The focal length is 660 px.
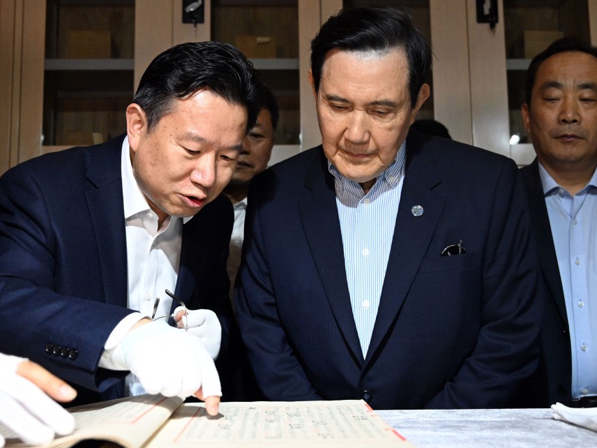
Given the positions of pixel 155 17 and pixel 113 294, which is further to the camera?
pixel 155 17

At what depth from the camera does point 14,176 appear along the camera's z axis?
123cm

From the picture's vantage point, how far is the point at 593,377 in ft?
5.46

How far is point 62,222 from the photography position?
46.8 inches

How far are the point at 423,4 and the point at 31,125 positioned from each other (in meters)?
1.66

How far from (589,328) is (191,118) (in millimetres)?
1174

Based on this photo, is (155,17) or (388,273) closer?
(388,273)

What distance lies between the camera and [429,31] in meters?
2.73

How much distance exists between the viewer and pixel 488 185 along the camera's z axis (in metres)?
1.37

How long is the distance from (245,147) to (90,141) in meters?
0.95

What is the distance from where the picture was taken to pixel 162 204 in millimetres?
1259

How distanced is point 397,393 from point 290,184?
1.66 ft

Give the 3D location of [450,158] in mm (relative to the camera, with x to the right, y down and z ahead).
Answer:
(330, -144, 1446)

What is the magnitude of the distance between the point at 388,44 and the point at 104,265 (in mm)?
695

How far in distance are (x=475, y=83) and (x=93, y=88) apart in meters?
1.55

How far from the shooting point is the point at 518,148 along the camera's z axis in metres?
2.64

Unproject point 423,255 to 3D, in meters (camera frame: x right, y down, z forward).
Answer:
(0.25, 0.06, 1.30)

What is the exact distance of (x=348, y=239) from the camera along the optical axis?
1.39m

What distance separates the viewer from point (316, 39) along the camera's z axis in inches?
55.4

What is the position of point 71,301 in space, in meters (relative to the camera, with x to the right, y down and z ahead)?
(-0.35, 0.12, 1.01)

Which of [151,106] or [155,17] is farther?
[155,17]

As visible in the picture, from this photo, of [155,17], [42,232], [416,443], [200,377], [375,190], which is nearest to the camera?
[416,443]

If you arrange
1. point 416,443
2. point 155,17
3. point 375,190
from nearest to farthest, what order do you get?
point 416,443
point 375,190
point 155,17
